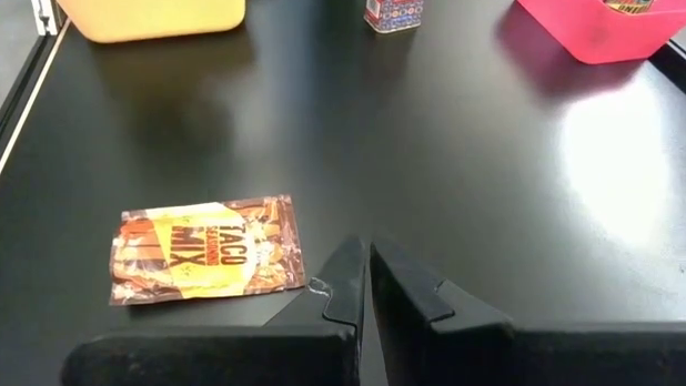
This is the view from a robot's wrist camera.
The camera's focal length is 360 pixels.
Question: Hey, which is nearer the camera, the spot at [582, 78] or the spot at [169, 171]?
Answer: The spot at [169, 171] is nearer the lens.

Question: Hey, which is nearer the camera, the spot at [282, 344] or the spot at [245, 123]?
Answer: The spot at [282, 344] is nearer the lens.

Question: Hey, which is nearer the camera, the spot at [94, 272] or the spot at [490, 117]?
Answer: The spot at [94, 272] is nearer the lens.

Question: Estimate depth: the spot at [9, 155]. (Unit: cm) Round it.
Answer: The camera is 30 centimetres from the spot at [9, 155].

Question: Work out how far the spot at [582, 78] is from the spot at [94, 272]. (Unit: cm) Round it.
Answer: Around 52 centimetres.

